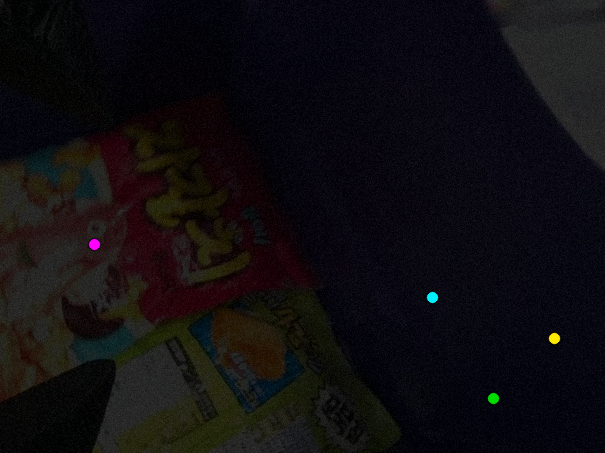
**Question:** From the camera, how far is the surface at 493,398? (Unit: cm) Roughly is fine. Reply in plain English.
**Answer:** It's 25 cm away.

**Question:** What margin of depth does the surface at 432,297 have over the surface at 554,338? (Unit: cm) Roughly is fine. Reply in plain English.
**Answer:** Close to 5 cm.

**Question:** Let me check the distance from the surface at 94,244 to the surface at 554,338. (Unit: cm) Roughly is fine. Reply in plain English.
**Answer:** Estimated: 26 cm.

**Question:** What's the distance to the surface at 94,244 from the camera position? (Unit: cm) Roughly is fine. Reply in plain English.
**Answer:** It's about 28 cm away.

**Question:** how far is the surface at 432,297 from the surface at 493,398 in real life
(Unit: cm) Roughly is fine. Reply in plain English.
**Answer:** About 6 cm, straight-line.

